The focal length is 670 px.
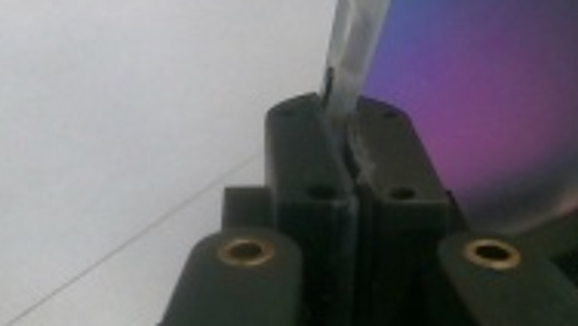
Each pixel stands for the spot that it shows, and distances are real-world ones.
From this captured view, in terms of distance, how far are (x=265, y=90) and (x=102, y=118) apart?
0.092 meters

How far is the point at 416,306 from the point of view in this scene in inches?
3.38

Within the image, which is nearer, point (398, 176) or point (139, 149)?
point (398, 176)

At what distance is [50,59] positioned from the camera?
0.288m

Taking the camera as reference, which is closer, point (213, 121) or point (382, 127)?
point (382, 127)

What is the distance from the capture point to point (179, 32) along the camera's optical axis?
338 mm

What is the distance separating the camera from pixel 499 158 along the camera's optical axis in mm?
145

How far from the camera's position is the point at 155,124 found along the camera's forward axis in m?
0.296

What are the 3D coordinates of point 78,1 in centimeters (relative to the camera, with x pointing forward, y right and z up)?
(31.5, -9.8, 7.4)

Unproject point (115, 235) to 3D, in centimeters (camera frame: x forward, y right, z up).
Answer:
(25.4, -6.7, -2.8)

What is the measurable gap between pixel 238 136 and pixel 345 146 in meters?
0.214

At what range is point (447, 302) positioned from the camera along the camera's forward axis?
2.85 inches

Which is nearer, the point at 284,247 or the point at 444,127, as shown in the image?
the point at 284,247

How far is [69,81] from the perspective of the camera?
0.940 feet

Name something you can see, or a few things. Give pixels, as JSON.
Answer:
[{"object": "case", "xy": [558, 41]}]

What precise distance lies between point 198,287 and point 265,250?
0.034 ft

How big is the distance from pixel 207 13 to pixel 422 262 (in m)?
0.292

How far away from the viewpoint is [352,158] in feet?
0.327
